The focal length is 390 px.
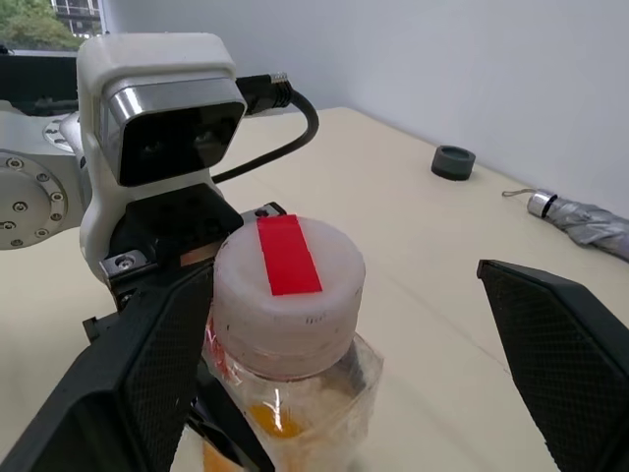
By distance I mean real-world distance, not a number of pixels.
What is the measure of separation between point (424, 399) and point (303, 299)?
0.224 m

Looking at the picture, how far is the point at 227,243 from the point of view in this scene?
11.3 centimetres

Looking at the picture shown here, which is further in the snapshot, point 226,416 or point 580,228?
point 580,228

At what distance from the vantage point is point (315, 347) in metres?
0.102

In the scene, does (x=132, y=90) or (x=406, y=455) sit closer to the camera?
(x=132, y=90)

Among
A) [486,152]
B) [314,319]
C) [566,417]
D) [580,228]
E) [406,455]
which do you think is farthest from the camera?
[486,152]

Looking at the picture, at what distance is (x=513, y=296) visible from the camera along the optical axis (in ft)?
0.287

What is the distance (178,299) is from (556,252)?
51.9 centimetres

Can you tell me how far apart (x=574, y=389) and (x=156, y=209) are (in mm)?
144

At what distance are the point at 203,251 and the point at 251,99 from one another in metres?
0.067

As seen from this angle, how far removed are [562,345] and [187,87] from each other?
12.2cm

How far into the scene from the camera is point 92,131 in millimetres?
135

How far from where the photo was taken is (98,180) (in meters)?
0.149

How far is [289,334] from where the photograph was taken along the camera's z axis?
0.097 meters

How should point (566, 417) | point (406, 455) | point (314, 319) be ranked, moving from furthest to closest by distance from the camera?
point (406, 455) → point (314, 319) → point (566, 417)

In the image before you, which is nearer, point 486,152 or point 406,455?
point 406,455

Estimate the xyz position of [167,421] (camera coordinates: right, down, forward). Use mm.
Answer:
(-25, 33, 69)

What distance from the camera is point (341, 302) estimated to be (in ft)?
0.328

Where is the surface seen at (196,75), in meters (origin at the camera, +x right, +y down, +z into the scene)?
(-0.037, -0.053, 0.128)

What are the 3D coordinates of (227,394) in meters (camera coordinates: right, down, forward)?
(-0.024, 0.047, 0.114)

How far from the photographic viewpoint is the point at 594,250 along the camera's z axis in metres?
0.488

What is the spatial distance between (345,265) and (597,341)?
0.194 ft

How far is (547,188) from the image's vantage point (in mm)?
623
